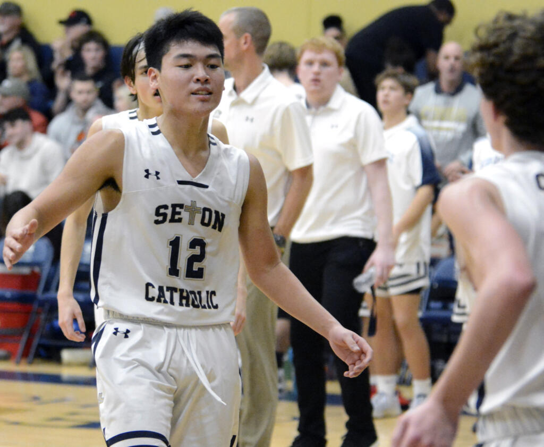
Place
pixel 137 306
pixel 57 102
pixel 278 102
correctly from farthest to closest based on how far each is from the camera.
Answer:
pixel 57 102 → pixel 278 102 → pixel 137 306

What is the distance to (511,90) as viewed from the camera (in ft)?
12.4

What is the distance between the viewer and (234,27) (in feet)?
32.0

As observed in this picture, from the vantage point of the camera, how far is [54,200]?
5.43m

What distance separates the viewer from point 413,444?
3.44 meters

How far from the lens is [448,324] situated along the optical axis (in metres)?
15.2

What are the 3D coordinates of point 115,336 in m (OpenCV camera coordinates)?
(-0.48, 0.35, 5.61)

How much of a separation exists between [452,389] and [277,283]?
2659mm

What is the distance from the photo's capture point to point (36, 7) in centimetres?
2482

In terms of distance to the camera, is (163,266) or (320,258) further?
(320,258)

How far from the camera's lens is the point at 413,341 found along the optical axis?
12848 millimetres

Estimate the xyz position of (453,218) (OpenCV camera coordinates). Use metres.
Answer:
(0.37, -0.01, 3.69)

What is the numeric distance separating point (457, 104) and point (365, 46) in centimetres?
151

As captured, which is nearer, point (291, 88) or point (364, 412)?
point (364, 412)

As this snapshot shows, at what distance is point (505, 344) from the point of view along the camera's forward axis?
373cm

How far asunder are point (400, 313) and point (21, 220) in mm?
8025

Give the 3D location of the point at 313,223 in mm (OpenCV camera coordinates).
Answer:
(241, 0, 10678)

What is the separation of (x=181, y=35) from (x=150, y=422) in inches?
54.0

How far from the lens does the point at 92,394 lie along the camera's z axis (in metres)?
14.2

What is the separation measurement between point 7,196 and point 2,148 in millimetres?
3523

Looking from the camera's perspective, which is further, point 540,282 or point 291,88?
point 291,88

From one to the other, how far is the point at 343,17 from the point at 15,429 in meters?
10.6

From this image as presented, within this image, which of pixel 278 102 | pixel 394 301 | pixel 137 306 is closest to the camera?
pixel 137 306
